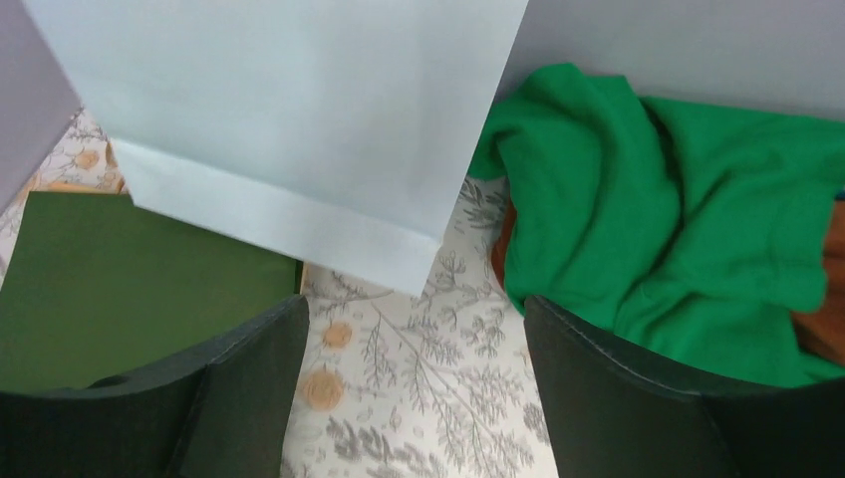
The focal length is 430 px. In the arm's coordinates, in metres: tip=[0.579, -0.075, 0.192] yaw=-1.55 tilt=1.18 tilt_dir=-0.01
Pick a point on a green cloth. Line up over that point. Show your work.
Green cloth: pixel (673, 193)
Spot straight below the gripper: (404, 339)
Offset right in the image ≈ 0.144 m
Offset up in the image ≈ 0.069 m
Image right, in the arm's axes = (cos(yaw), sin(yaw)) = (cos(-1.55), sin(-1.55)) = (0.021, -1.000)
Image up, in the arm's axes = (-sin(yaw), cos(yaw)) = (1.000, 0.021)
Move = offset right * image right + offset up * image up = 0.144 * (0.021, -1.000) + 0.069 * (1.000, 0.021) = (0.072, -0.143) m
Target = tip + move = (0.579, -0.075) + (0.072, -0.143) = (0.651, -0.218) m
Distance to move = sqrt(0.072^2 + (-0.143)^2) = 0.160 m
Lined up to begin with (within 0.02 m)? 0.160 >= 0.02, so no
